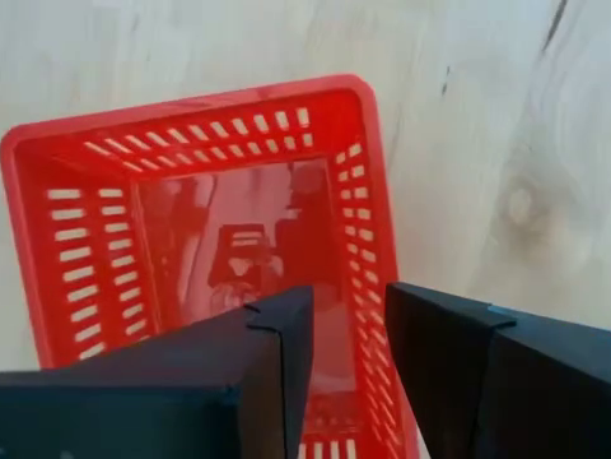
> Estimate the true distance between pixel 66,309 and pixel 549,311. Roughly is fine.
0.20 meters
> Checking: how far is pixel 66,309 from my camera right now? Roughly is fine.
0.13 meters
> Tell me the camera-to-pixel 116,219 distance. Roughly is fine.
0.17 meters
